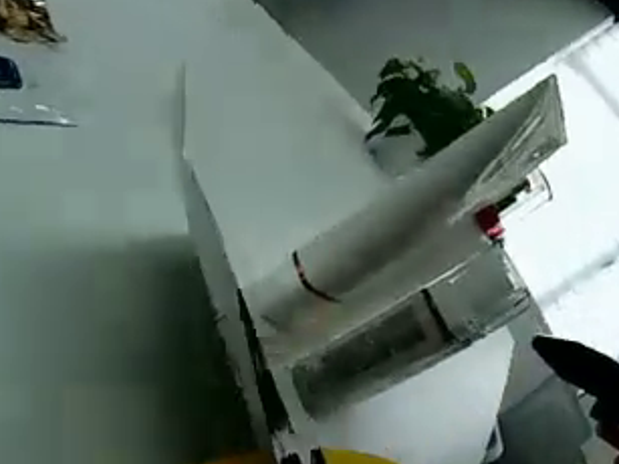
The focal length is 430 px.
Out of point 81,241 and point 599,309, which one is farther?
point 599,309

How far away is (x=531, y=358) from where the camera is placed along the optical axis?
2102 mm

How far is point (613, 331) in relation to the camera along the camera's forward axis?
1.922 meters

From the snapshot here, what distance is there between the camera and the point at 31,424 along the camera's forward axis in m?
0.091

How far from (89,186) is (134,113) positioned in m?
0.083

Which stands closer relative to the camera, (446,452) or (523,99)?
(523,99)

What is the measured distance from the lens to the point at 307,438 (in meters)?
0.191

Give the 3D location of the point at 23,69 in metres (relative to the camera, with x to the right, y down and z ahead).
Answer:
(-0.142, -0.084, 0.167)

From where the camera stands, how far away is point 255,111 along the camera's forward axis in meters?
0.433

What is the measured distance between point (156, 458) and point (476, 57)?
2.822m

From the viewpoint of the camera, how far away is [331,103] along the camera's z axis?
3.179 ft

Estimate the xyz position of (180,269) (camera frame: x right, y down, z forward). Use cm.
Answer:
(-5.9, 1.7, 19.0)

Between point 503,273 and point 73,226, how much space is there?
178 millimetres

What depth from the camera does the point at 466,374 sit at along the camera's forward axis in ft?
1.761

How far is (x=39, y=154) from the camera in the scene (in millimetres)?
152

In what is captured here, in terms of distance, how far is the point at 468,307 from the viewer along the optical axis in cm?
17.6

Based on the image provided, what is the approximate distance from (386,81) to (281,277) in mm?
940

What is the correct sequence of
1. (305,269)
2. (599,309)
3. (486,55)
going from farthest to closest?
1. (486,55)
2. (599,309)
3. (305,269)

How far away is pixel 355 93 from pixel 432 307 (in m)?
2.747

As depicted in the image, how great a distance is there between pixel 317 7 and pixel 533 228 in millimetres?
2204

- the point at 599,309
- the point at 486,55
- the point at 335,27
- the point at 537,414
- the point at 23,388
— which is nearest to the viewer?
the point at 23,388

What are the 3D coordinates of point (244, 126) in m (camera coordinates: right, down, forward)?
(-0.059, -0.098, 0.381)

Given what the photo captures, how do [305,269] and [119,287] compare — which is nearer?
[119,287]
